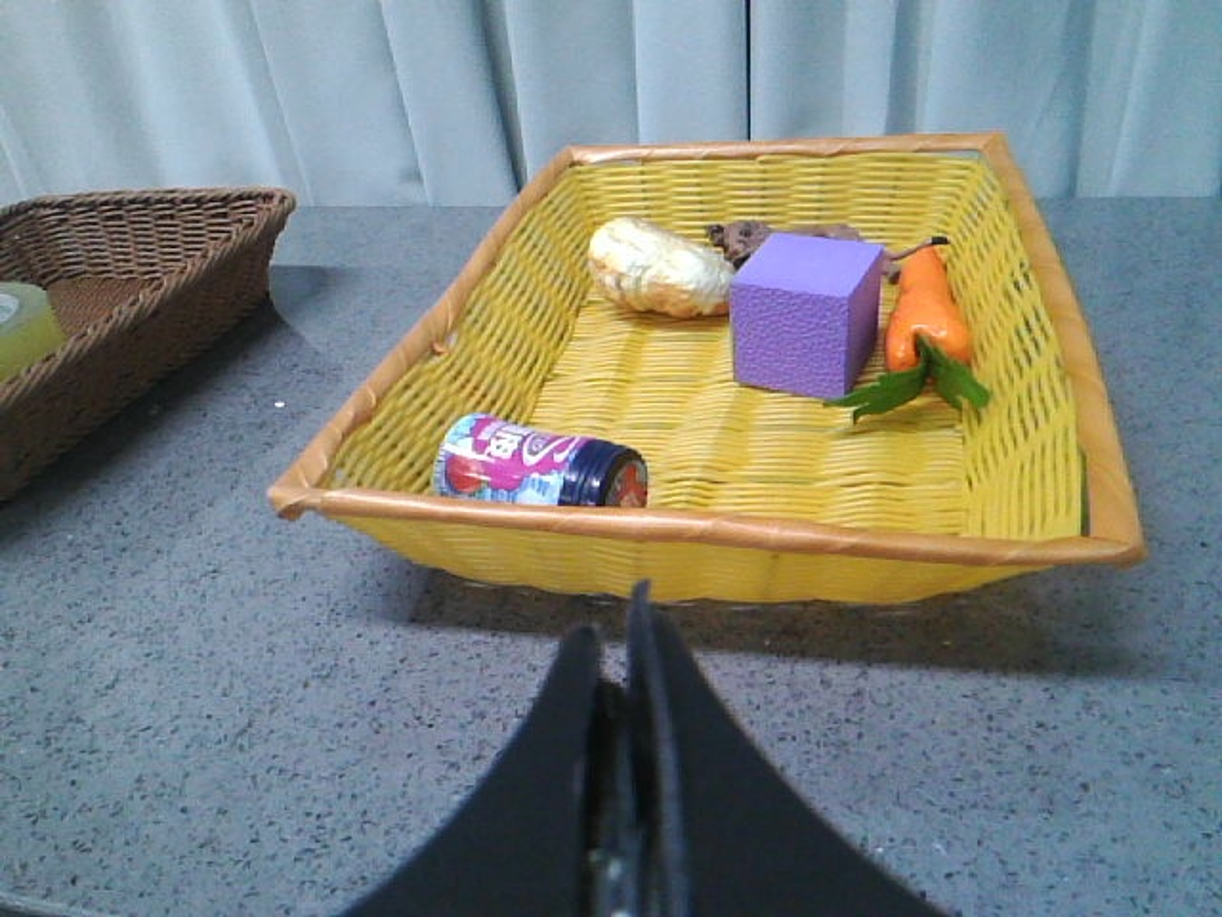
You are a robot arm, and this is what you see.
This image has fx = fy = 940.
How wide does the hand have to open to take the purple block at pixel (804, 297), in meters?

0.075 m.

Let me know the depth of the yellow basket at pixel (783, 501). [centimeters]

40.6 cm.

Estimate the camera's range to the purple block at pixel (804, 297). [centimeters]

44.4 cm.

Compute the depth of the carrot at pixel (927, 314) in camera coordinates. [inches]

17.9 in.

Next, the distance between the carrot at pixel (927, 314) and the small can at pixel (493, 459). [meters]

0.226 m.

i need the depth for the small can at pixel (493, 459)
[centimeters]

37.1 cm.

